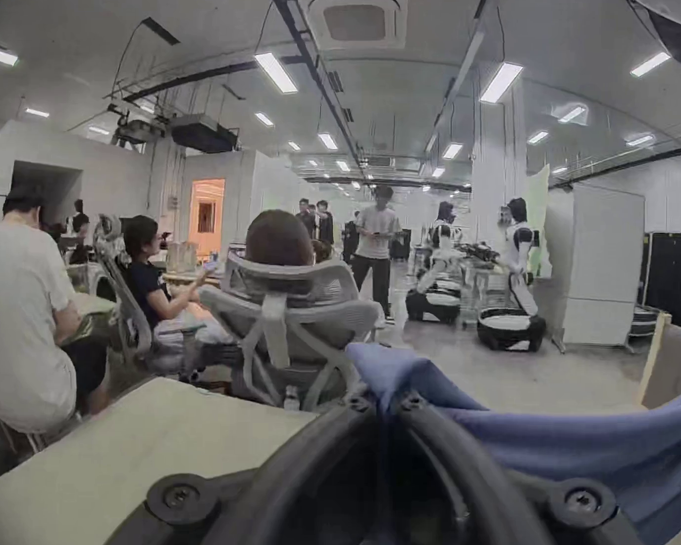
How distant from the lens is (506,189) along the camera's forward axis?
4829 millimetres

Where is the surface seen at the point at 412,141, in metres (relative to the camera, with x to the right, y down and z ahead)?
(1.942, -3.662, 7.143)

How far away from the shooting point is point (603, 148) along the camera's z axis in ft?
14.931

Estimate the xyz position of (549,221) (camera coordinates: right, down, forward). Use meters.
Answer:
(2.543, -0.624, 2.775)

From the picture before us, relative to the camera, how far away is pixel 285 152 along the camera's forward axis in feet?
24.196

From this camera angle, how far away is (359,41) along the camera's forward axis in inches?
95.76

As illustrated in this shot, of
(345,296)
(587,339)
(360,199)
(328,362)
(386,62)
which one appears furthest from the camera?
(360,199)

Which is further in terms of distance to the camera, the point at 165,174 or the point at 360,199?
the point at 360,199

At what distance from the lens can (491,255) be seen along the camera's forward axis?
237.0 centimetres

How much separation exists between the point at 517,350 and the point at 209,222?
6870 mm

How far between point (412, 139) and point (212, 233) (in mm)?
5854

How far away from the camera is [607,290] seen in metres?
2.061

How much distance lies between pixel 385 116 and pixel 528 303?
20.647 feet

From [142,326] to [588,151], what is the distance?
868.3 cm

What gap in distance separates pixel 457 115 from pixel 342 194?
371.0cm

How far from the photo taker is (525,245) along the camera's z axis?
2.245m

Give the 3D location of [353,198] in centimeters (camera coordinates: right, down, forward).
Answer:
(33.1, -204.8, 762.6)

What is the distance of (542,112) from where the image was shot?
4695mm

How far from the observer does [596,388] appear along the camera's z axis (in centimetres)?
145.0

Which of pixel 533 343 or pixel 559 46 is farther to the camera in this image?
pixel 559 46

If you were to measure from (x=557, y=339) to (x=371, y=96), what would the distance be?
652.5cm

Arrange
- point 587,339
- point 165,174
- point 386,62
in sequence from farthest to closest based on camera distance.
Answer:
1. point 165,174
2. point 386,62
3. point 587,339
